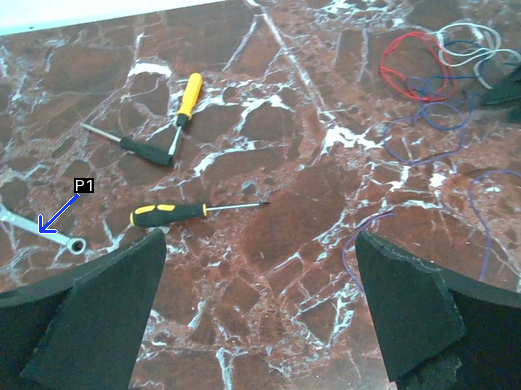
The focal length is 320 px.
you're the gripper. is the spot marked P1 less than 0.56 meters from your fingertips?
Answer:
yes
